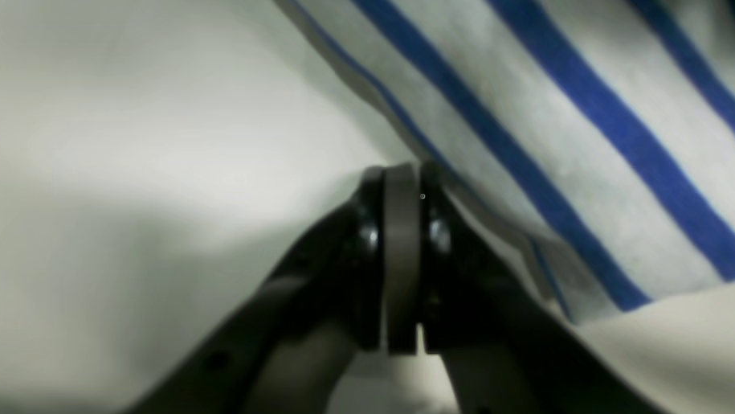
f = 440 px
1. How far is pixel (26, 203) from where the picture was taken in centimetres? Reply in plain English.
I'd say 13.2 centimeters.
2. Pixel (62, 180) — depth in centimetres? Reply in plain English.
That's 12.8 centimeters.
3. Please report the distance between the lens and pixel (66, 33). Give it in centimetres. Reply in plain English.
Approximately 11.8 centimeters.
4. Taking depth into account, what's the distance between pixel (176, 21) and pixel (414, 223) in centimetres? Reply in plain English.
8.0 centimeters or so.
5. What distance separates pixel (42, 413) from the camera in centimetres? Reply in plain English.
14.8 centimeters from the camera.
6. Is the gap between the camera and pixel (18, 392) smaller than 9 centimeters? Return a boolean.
False
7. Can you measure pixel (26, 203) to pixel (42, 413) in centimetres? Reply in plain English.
Roughly 7.0 centimeters in a straight line.
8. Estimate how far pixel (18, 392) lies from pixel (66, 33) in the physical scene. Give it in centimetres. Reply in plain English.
Looks like 11.5 centimeters.
